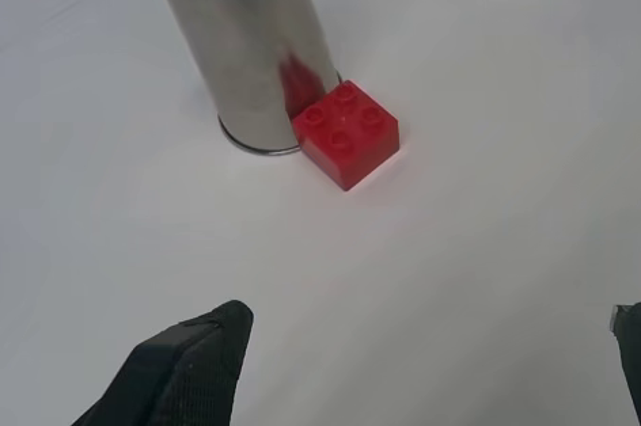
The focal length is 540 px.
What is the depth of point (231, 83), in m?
0.210
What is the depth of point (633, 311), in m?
0.095
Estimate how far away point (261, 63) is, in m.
0.205
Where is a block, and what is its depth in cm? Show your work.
Pixel: (345, 133)
Edge pixels: (320, 98), (376, 168)
Span in pixels = √((376 − 320)² + (168 − 98)²) = 90 px
True span ≈ 3.8 cm
Distance = focal length × true span / span in pixels = 540 × 3.8 / 90 = 22.8 cm
